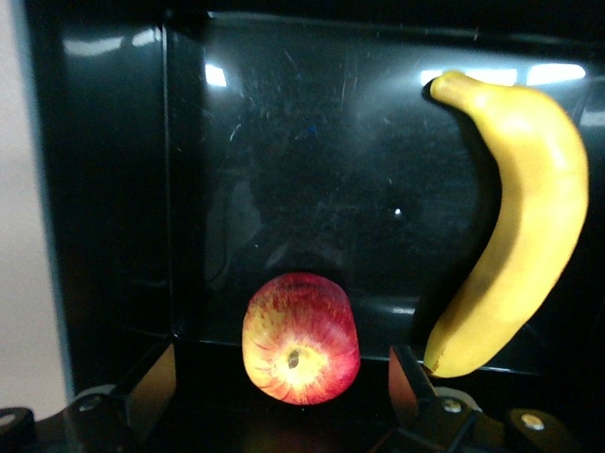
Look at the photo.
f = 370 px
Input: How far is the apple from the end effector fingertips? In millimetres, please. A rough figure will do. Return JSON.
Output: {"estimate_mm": 31}
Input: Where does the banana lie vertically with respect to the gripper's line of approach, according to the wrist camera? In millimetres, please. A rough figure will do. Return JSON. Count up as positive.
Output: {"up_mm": 55}
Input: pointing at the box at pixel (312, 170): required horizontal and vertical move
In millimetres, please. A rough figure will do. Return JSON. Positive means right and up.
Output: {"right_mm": 15, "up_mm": 94}
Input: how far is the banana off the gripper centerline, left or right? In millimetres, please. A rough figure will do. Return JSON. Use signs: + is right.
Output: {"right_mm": 128}
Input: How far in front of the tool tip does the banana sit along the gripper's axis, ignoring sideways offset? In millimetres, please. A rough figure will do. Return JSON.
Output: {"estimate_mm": 44}
